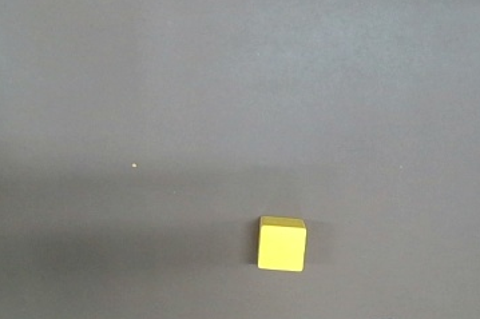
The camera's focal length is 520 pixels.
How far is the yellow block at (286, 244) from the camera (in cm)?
56.2
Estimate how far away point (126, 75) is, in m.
0.591
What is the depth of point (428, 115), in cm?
58.9
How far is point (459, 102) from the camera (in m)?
0.587
